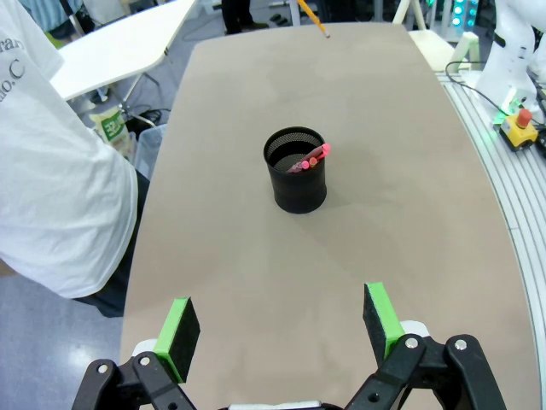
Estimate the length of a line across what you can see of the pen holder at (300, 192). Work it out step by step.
Actual span ≈ 12.3 cm
Edge pixels: (292, 127), (297, 212)
Apparent span = √((297 - 292)² + (212 - 127)²) = 85 px
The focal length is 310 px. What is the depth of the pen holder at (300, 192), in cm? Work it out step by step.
Depth = focal length · actual span / apparent span = 310 · 12.3 / 85 = 44.9 cm
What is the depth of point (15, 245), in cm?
41.6
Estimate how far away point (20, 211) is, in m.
0.40
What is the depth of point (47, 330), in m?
1.45
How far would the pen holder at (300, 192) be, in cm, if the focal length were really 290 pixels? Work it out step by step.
Depth = focal length · actual span / apparent span = 290 · 12.3 / 85 = 42.0 cm
